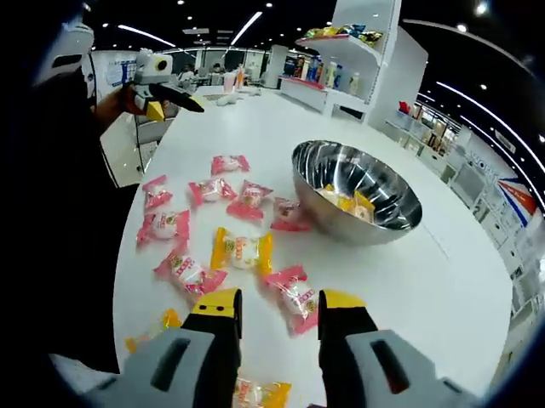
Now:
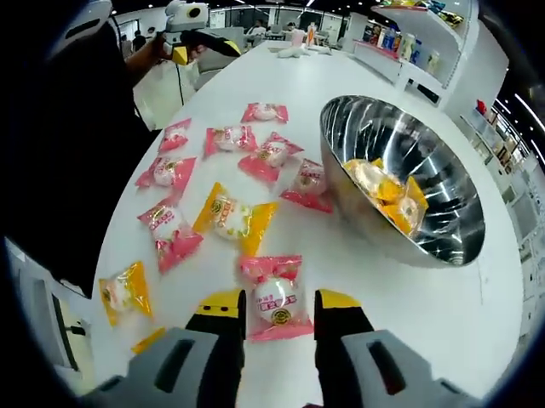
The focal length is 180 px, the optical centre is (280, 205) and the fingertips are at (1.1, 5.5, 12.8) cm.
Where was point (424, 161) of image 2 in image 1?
[363, 177]
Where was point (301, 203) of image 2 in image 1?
[287, 229]
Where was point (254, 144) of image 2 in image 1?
[232, 192]
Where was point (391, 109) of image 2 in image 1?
[335, 146]
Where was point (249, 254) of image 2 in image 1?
[265, 274]
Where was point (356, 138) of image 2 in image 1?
[313, 174]
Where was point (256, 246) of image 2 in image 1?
[269, 267]
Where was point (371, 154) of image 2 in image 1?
[324, 183]
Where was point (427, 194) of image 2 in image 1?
[371, 199]
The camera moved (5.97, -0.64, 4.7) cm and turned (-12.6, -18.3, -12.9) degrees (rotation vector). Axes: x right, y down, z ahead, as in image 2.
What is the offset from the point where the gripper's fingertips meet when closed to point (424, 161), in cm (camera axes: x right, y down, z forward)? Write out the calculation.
Same point in image 1: (363, 177)
Lens distortion: too large to triangulate
Estimated depth ≈ 15.5 cm
Right of the camera ≈ 16.8 cm
Down from the camera ≈ -5.1 cm
Offset = (right, down, depth) - fingertips = (16.8, -5.1, 15.5) - (1.1, 5.5, 12.8) = (15.7, -10.6, 2.7) cm
Would closing now pinch that exact spot? no
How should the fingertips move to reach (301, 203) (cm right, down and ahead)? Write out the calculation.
Same point in image 1: (287, 229)
Lens distortion: small
Without the rotation = (287, 229) rotated by (12.6, 18.3, 12.9) degrees = (345, 197)
Disparity in x = 345 - 301 = 44 px
Pixels from centre = 345 - 280 = 65 px
Depth = (focal length × move right - pixels from centre × move ahead) / disparity = (180 × 5.97 - 65 × 4.7) / 44 = (1074.6 - 305.5) / 44 = 769.1 / 44 = 17.5 cm
Right of the camera = (x - centre x) × depth / focal length = (301 - 280) × 17.5 / 180 = 2.0 cm
Down from the camera = (y - centre y) × depth / focal length = (203 - 205) × 17.5 / 180 = -0.2 cm
Offset = (right, down, depth) - fingertips = (2.0, -0.2, 17.5) - (1.1, 5.5, 12.8) = (0.9, -5.7, 4.7) cm
Would closing now pinch that exact spot? no
